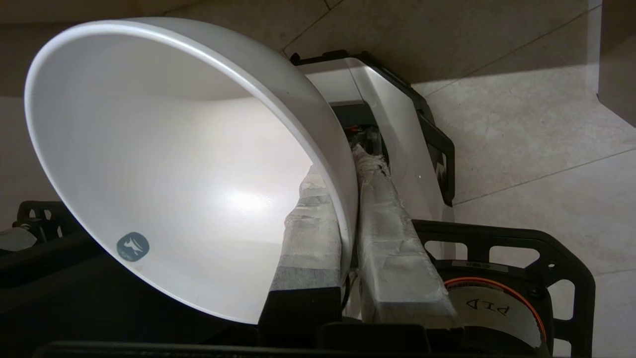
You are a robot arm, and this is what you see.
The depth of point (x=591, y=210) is 32 in.
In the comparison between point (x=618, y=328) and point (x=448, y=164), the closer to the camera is point (x=448, y=164).
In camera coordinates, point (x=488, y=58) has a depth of 30 in.
